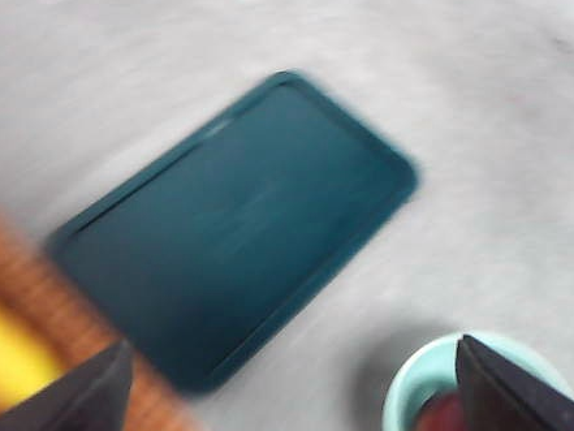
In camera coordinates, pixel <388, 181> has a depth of 48.4 cm.
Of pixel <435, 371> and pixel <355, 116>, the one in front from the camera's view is pixel <435, 371>.
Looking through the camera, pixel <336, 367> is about 41.2 cm away.
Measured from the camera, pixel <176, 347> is 40.1 cm away.
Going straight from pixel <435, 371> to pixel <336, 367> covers 6.8 cm.
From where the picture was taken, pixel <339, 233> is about 45.6 cm away.
